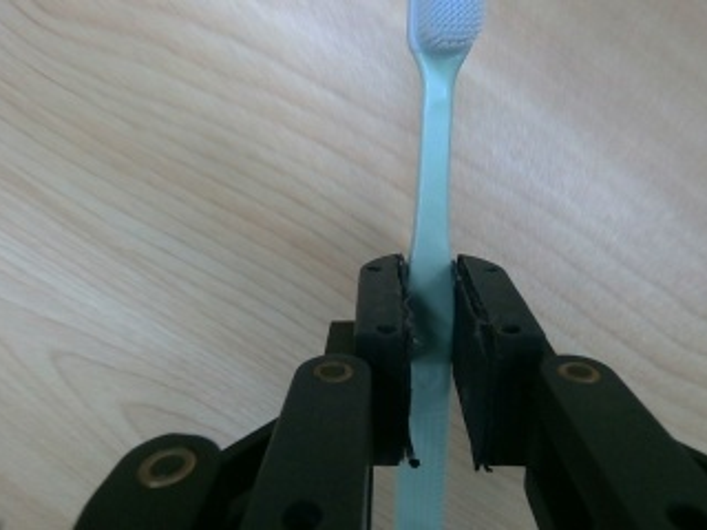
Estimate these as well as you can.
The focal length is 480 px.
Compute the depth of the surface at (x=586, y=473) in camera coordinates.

0.054 m

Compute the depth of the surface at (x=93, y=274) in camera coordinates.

0.158 m

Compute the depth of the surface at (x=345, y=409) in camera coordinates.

0.063 m

